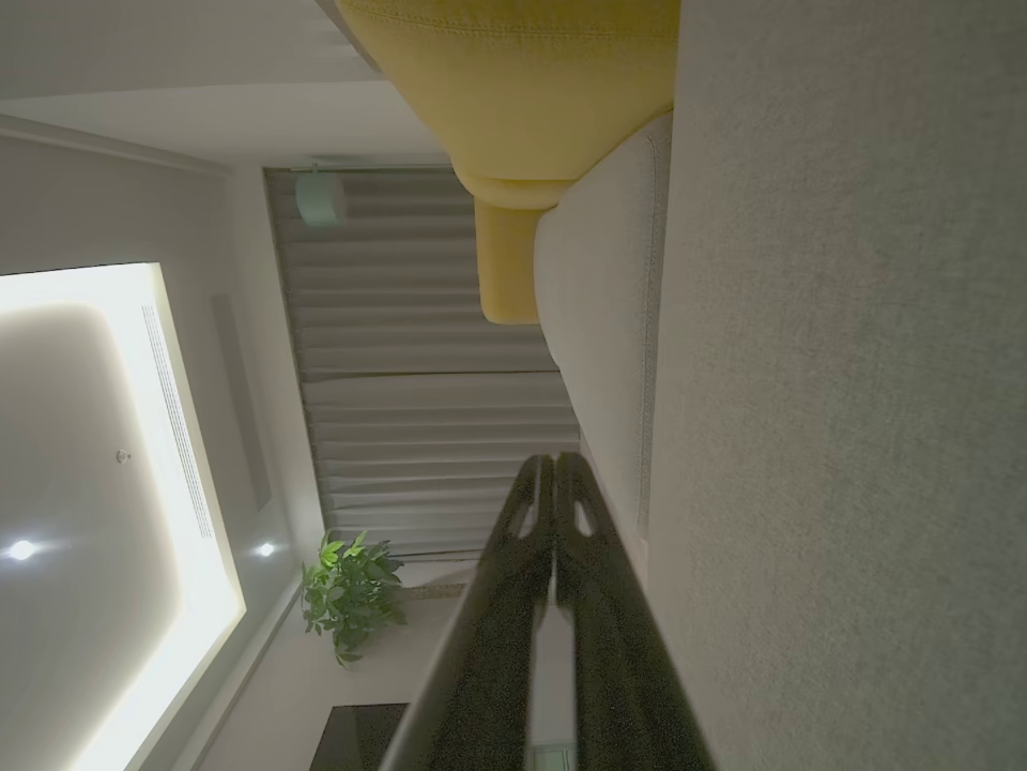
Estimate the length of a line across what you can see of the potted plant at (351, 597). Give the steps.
Actual size ~ 77.7 cm
Edge pixels: (350, 543), (353, 661)
Size in the image = sqrt((353 - 350)**2 + (661 - 543)**2) = 118 px
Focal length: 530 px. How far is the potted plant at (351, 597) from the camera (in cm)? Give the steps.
Depth = focal length * actual size / size in the image = 530 * 77.7 / 118 = 349.0 cm
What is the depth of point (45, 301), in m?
2.152
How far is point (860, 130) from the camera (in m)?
0.167
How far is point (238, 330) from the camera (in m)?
3.623
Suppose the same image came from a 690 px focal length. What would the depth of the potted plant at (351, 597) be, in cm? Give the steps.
Depth = focal length * actual size / size in the image = 690 * 77.7 / 118 = 454.3 cm
